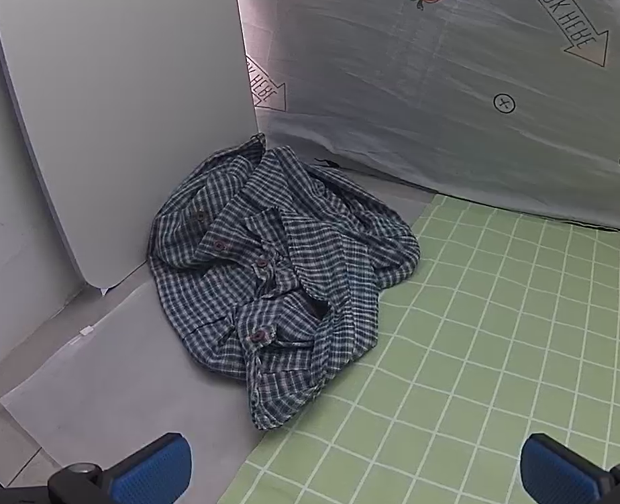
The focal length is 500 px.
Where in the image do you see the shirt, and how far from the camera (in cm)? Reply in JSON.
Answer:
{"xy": [276, 273], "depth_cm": 54.4}

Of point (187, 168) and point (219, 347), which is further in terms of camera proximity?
point (187, 168)

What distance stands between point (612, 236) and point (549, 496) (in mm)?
599

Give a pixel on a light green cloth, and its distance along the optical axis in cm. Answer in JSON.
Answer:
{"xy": [558, 368], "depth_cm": 41.1}

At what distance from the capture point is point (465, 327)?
0.47 m

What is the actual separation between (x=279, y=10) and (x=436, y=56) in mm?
264

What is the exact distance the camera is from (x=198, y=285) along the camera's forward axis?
0.57 metres

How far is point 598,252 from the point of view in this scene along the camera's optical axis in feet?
1.81

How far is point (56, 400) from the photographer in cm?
44.4

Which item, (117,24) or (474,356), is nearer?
(474,356)

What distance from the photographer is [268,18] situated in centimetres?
73.2

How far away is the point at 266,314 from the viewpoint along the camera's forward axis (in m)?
0.48

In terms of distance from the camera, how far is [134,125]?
2.051 ft

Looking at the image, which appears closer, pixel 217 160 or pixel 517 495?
pixel 517 495

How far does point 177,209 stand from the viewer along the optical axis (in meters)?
0.66

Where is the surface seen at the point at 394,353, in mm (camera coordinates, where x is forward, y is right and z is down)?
(455, 79, 95)

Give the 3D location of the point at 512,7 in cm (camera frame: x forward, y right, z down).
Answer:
(52.0, 23.8, -30.7)

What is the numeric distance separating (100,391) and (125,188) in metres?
0.29

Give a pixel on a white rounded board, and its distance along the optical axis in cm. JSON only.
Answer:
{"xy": [109, 52], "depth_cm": 56.6}

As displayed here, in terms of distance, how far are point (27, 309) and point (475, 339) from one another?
1.734ft
